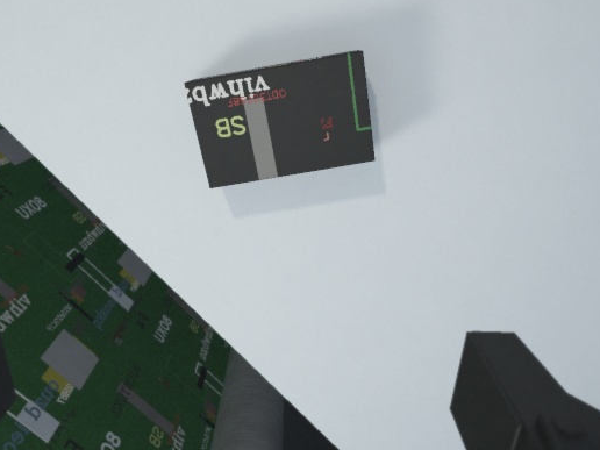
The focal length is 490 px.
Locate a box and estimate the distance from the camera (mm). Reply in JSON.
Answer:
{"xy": [283, 119], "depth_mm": 309}

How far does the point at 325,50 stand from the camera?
1.073ft

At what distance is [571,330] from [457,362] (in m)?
0.096

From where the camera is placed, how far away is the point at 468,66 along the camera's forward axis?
1.089 feet

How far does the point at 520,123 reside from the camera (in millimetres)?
345

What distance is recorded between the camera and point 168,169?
35.2 cm

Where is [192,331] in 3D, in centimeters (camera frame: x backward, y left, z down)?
(-107.3, 23.7, 23.6)

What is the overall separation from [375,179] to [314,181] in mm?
44

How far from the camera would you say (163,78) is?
331 mm

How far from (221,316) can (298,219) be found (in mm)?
104

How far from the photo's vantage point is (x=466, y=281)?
386 millimetres

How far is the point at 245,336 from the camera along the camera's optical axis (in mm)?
400

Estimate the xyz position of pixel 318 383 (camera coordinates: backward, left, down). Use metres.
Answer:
(-0.417, -0.015, 0.136)

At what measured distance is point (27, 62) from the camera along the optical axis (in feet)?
1.071
